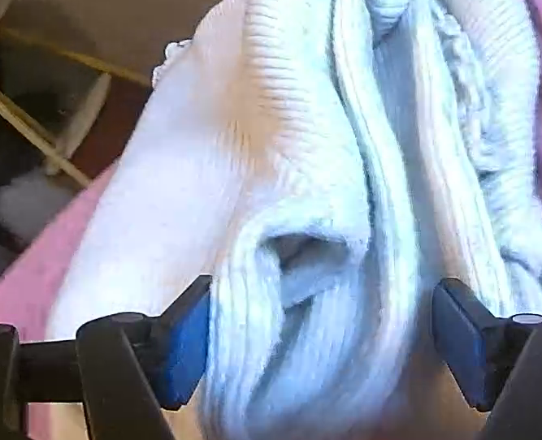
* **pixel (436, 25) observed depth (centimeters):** 16.8
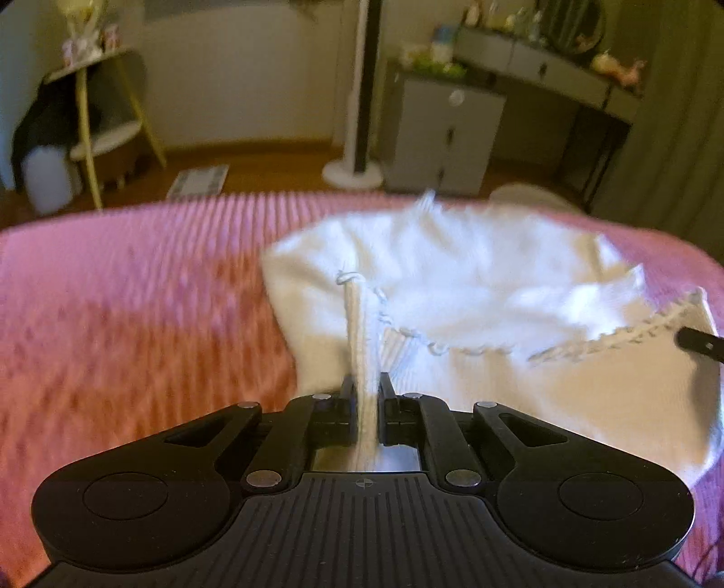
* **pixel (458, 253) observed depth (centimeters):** 33.2
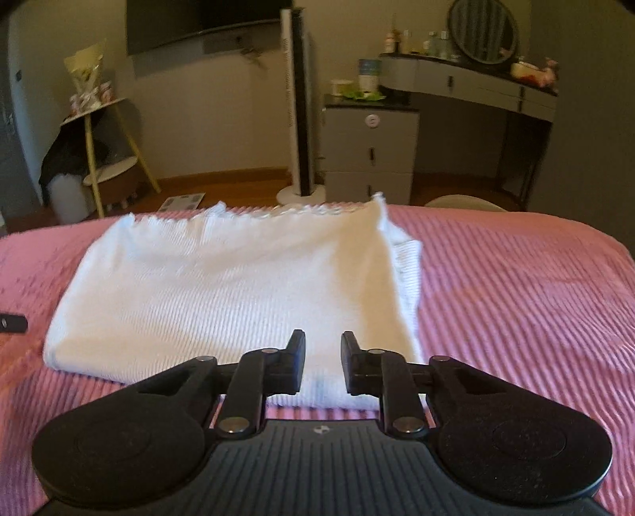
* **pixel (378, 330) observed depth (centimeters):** 24.7
